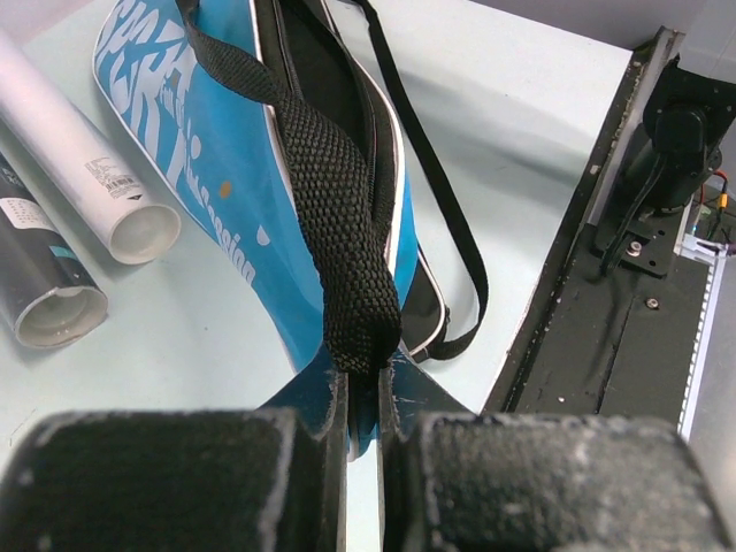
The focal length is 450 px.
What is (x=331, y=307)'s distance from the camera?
0.342 ft

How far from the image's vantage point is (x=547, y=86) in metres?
0.553

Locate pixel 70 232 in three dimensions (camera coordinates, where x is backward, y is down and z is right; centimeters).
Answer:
(-43.1, -4.5, -29.2)

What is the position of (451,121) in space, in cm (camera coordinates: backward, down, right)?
(-52.0, -18.3, 9.2)

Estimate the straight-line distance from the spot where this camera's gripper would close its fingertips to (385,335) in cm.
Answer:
4.6

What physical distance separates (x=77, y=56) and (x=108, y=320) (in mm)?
387

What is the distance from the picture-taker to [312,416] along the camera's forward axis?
75mm

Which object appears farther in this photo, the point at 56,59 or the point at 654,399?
the point at 56,59

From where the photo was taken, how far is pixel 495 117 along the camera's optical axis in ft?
1.722

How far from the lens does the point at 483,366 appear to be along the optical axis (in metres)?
0.377

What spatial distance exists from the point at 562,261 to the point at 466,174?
136mm

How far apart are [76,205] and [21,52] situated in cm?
25.4

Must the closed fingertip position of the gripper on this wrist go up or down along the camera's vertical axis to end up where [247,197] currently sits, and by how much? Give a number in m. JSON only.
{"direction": "up", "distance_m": 0.052}

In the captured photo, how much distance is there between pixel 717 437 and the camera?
0.346 meters

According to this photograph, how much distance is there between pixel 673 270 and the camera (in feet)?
1.367

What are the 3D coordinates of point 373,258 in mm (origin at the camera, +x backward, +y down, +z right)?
(-104, -5, 0)

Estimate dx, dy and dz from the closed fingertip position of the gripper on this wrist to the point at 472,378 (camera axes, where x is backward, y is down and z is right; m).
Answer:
(-0.222, 0.065, 0.085)

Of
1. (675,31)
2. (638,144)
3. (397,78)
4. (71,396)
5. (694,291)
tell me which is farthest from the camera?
(675,31)

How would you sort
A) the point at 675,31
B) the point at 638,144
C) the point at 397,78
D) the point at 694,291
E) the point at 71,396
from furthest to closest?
the point at 675,31 → the point at 397,78 → the point at 638,144 → the point at 694,291 → the point at 71,396

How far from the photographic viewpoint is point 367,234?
0.105 m

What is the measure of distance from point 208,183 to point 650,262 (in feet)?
1.291

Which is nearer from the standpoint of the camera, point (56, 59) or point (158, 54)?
point (158, 54)

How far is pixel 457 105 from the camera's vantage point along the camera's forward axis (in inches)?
20.98

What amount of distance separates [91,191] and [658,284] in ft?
1.673

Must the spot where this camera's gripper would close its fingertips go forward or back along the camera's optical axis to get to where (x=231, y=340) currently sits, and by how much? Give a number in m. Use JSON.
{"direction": "forward", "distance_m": 0.233}

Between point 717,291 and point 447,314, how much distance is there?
0.256 metres
